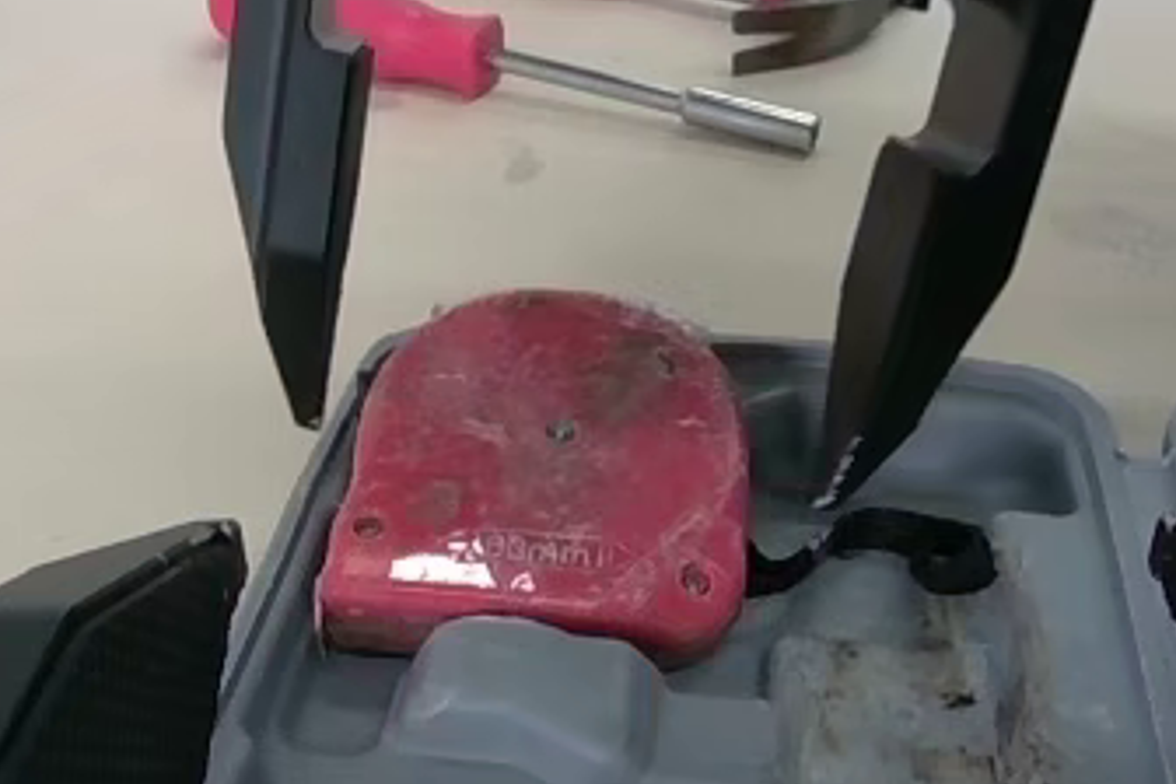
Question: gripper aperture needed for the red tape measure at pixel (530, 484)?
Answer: Roughly 5.7 cm.

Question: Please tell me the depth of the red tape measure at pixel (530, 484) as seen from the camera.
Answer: Roughly 19.7 cm.

